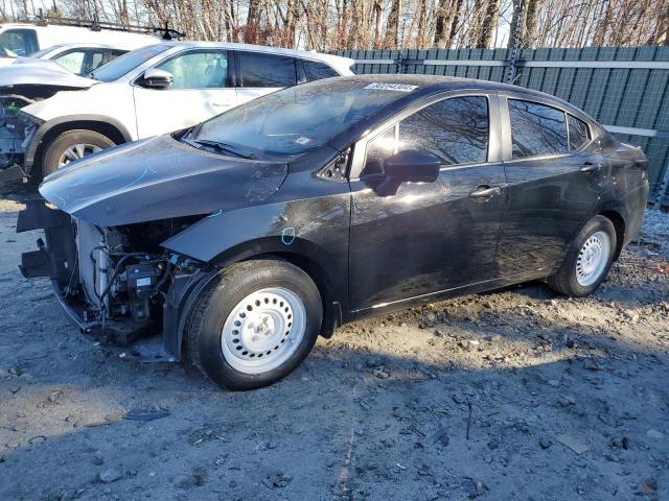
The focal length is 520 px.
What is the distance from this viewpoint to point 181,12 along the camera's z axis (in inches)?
789

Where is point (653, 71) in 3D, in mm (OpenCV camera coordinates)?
(4657, -2614, 7609)

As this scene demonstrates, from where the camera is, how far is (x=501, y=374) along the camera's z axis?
328cm

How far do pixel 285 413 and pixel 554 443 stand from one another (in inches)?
55.4

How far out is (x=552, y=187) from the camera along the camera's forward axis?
3797 mm

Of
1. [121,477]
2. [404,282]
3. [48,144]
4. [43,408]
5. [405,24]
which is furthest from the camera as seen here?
[405,24]

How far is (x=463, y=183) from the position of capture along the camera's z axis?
132 inches

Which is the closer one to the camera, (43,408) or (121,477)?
(121,477)

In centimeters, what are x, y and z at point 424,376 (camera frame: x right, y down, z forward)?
(55, 77, 320)

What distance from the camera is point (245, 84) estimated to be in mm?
7004

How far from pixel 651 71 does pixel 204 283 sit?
779 centimetres

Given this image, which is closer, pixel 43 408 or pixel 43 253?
pixel 43 408

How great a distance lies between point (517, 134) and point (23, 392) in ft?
11.5

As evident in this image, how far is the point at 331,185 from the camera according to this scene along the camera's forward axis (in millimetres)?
2941

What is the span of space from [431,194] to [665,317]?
2493 millimetres

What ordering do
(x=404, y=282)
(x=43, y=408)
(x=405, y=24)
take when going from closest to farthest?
(x=43, y=408)
(x=404, y=282)
(x=405, y=24)

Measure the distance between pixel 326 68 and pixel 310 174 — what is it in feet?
16.5

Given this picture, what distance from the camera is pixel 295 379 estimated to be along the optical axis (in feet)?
10.2

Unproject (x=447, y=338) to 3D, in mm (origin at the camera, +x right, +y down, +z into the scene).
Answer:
(796, 620, 3660)

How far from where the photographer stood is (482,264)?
3654 millimetres

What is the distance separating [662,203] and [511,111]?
17.1ft

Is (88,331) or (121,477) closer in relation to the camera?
(121,477)

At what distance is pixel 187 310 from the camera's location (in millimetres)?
2646
